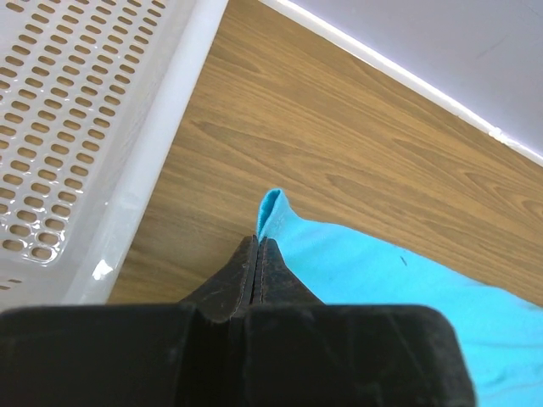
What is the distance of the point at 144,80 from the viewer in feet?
0.819

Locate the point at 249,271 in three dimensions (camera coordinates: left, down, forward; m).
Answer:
(0.007, 0.019, 0.101)

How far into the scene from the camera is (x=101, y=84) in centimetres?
23.7

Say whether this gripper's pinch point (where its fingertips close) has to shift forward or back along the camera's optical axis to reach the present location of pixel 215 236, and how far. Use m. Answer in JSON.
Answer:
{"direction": "forward", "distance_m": 0.099}

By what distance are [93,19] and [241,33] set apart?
11.8 centimetres

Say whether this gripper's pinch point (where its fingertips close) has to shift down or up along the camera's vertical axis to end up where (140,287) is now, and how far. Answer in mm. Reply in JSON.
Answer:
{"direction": "down", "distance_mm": 37}

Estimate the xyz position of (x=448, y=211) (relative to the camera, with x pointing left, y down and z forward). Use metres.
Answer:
(-0.179, 0.003, 0.339)

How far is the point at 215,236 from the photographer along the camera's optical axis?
0.816 feet

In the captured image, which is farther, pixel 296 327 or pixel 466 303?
pixel 466 303

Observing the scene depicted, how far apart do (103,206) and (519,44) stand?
386mm

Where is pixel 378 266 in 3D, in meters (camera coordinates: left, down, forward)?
(-0.087, 0.048, 0.274)

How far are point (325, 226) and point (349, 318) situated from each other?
231 millimetres

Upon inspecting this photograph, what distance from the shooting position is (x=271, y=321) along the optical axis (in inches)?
1.32

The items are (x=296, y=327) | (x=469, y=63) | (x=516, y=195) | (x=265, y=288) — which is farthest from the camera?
(x=516, y=195)

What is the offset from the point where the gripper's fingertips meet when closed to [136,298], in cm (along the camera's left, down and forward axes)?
(8.6, 4.4, 7.1)

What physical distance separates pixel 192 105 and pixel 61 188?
112 mm

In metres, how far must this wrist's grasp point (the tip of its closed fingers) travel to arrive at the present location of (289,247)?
0.099

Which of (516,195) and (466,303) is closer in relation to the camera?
(466,303)

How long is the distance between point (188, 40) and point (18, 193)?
14.7 cm

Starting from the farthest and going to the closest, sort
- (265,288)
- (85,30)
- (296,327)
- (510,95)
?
(510,95) → (85,30) → (265,288) → (296,327)

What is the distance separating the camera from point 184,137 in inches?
10.10

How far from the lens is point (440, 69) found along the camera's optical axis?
35.3cm

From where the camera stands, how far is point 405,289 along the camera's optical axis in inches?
11.09

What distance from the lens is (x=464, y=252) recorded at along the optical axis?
1.101ft

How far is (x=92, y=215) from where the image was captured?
217 mm

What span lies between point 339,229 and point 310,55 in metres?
0.173

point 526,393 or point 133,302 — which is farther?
point 526,393
